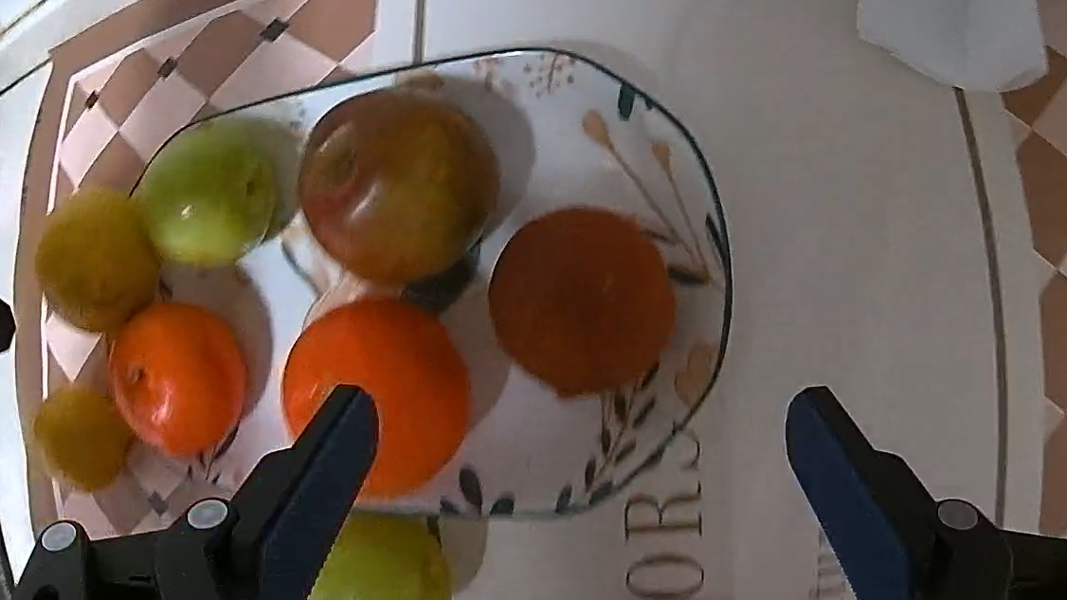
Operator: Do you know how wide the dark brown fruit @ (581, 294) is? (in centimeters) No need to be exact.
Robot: Approximately 5 cm.
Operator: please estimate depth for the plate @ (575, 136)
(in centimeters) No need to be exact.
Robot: 20 cm, roughly.
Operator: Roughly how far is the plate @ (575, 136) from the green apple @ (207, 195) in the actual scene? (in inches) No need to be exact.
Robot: 5 in or so.
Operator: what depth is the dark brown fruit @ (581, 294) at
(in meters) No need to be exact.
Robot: Maybe 0.15 m.
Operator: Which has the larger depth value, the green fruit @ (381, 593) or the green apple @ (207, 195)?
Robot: That would be the green apple.
